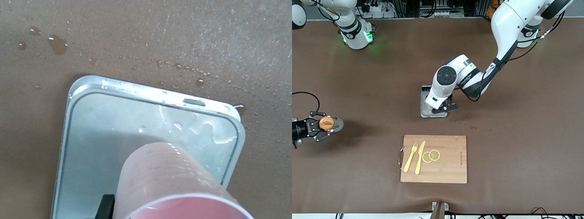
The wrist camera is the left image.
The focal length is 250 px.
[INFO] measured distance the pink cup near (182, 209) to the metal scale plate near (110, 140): 0.075 m
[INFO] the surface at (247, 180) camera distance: 0.263 m
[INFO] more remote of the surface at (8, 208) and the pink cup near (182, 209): the surface at (8, 208)
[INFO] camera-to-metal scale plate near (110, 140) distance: 0.192 m
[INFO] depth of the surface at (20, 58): 0.206 m
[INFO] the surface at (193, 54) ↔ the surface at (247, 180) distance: 0.142 m
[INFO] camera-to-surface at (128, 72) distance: 0.220 m
